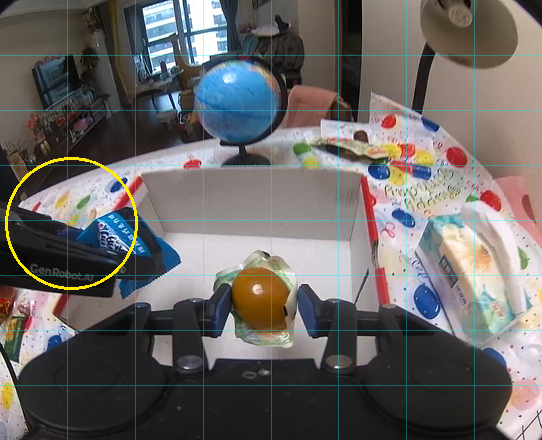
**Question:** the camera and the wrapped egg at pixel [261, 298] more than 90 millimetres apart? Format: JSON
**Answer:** {"value": true}

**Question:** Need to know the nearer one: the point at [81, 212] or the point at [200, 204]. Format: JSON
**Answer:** {"value": "point at [200, 204]"}

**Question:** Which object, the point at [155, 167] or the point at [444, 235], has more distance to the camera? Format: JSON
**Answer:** {"value": "point at [155, 167]"}

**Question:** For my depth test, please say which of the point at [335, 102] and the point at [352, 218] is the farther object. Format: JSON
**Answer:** {"value": "point at [335, 102]"}

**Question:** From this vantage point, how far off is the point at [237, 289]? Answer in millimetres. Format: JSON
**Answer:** {"value_mm": 139}

